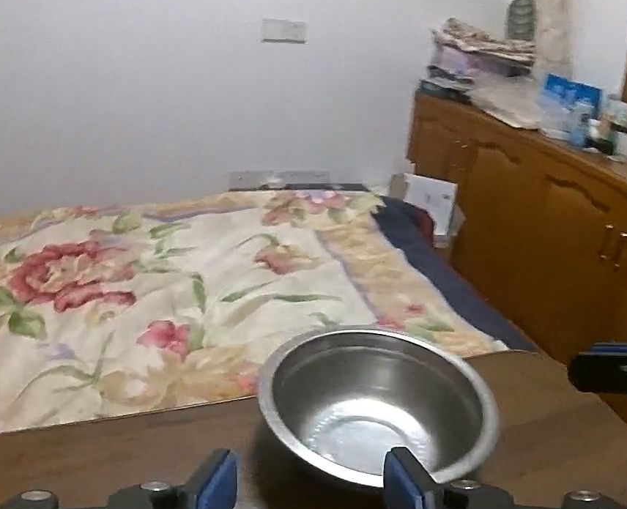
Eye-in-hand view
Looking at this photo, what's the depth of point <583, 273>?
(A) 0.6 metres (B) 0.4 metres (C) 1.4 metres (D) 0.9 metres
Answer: (C)
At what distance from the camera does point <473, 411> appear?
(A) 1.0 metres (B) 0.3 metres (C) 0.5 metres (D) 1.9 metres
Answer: (B)
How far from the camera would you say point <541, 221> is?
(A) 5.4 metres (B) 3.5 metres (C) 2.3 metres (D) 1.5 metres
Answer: (D)
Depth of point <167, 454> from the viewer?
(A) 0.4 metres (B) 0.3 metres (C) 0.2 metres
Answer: (B)
